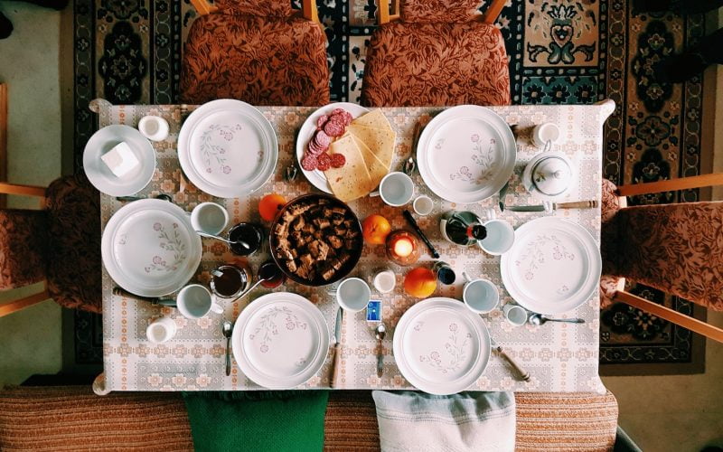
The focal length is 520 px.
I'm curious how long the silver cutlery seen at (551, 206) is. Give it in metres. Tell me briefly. Around 0.25 m, longest side.
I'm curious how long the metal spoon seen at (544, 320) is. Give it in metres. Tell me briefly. Around 0.15 m, longest side.
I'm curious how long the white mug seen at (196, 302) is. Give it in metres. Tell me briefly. Around 0.12 m, longest side.
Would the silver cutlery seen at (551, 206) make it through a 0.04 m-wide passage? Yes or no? Yes
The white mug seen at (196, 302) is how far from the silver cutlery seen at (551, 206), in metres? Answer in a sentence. My estimate is 0.93 m.
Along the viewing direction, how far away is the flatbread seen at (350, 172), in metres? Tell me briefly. Roughly 1.30 m from the viewpoint.
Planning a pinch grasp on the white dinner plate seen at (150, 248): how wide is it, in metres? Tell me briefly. Looks like 0.25 m.
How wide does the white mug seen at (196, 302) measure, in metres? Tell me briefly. About 0.09 m, judging by the image.
